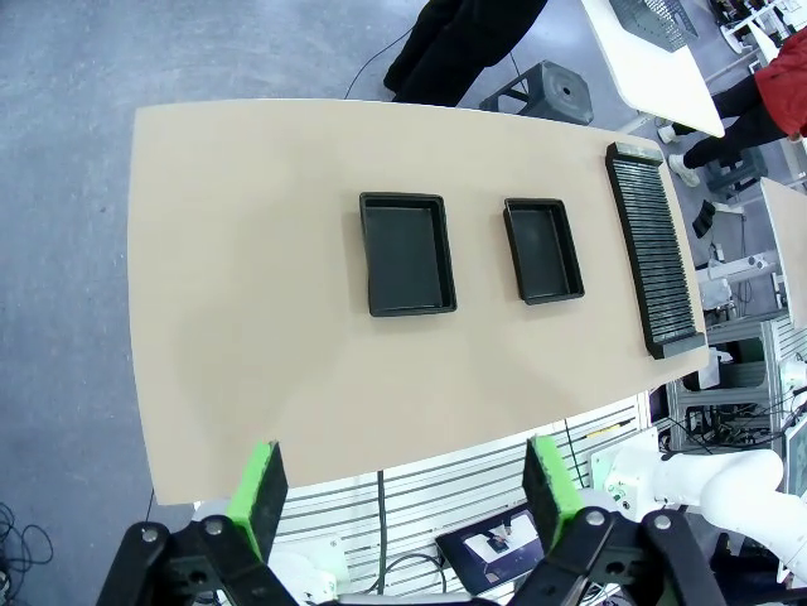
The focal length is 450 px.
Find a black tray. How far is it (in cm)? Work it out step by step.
Position in the image: (410, 280)
Endpoints: (367, 256), (448, 249)
Size in the image = sqrt((448 - 367)**2 + (256 - 249)**2) = 81 px
Actual size ~ 13.0 cm
Depth = focal length * actual size / size in the image = 450 * 13.0 / 81 = 72.2 cm
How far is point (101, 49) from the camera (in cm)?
132.2
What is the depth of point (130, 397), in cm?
125.3
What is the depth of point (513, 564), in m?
0.727
